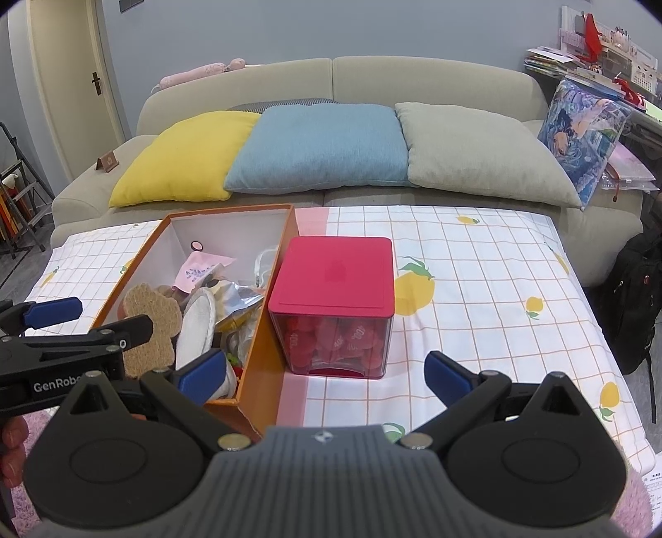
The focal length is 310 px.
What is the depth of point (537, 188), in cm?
55.4
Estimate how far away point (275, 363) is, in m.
0.322
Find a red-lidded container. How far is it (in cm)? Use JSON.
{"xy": [332, 303], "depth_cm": 28.6}
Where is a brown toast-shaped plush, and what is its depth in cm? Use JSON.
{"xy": [141, 299], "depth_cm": 30.2}
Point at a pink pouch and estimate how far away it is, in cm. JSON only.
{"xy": [198, 264], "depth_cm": 43.5}
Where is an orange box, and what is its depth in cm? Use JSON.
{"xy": [235, 232], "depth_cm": 46.4}
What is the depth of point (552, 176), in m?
0.549
